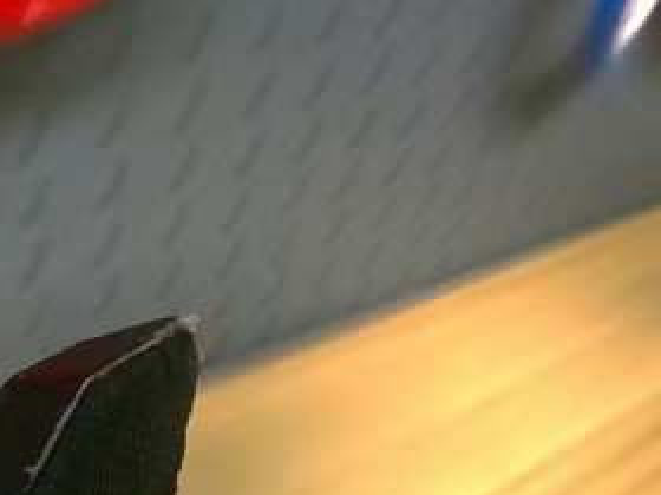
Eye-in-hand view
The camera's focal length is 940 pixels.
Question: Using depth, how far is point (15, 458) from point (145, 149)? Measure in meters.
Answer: 0.222m

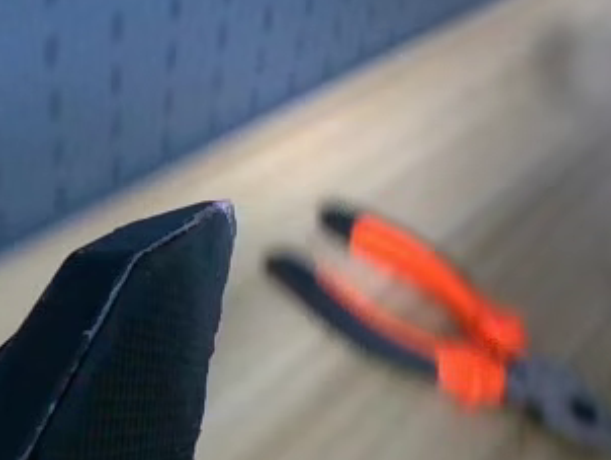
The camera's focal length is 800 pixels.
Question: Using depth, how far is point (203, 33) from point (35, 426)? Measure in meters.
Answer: 0.272m

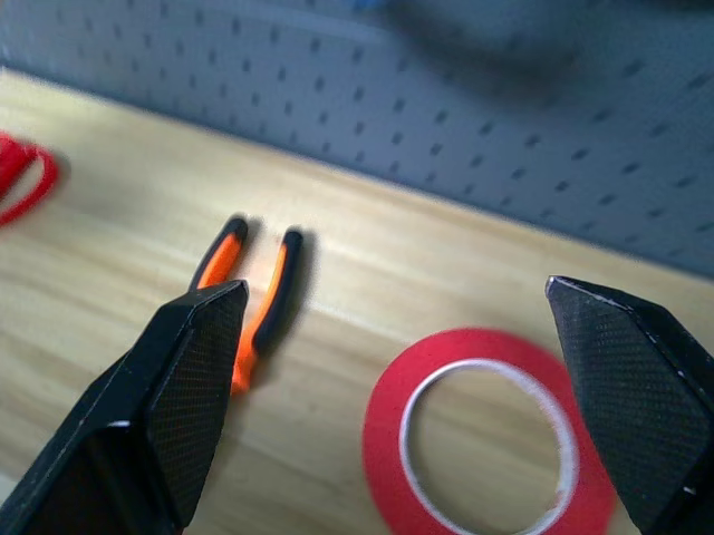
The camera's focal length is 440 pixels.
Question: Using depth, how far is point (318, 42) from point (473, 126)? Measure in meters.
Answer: 0.102m

